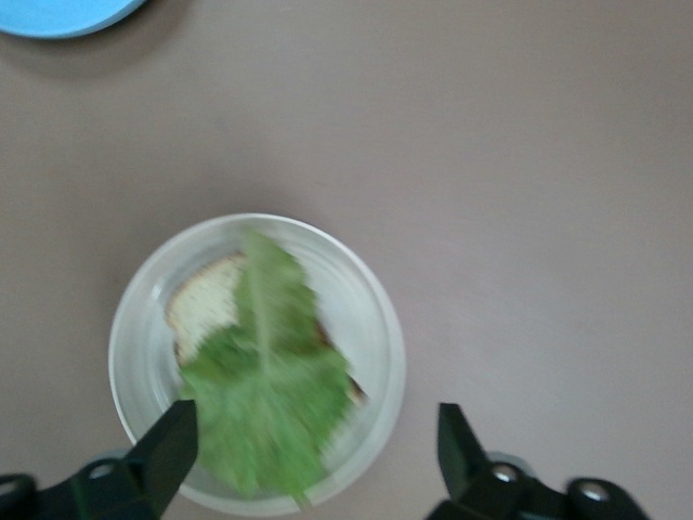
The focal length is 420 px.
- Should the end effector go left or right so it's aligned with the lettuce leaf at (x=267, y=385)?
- Easy: left.
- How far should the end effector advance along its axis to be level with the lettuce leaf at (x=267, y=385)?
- 4 in more.
